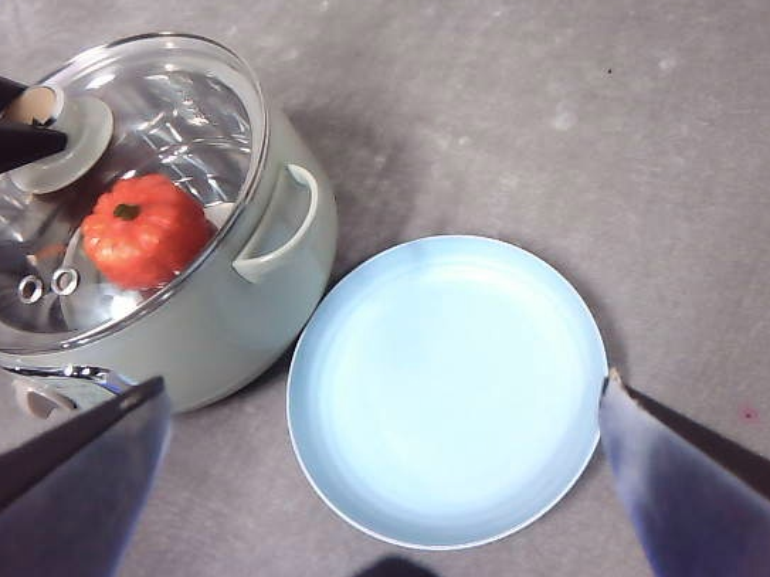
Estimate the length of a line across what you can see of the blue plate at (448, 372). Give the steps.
Physical size ≈ 19.4 cm
Edge pixels: (425, 547), (465, 238)
Apparent size = √((465 − 425)² + (547 − 238)²) = 312 px
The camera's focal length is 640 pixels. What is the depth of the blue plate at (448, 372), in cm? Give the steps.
Depth = focal length × physical size ÷ apparent size = 640 × 19.4 ÷ 312 = 39.8 cm
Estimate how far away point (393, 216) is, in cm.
48.9
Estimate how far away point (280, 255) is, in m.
0.349
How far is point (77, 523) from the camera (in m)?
0.096
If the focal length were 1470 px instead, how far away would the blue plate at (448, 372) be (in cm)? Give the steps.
Depth = focal length × physical size ÷ apparent size = 1470 × 19.4 ÷ 312 = 91.4 cm
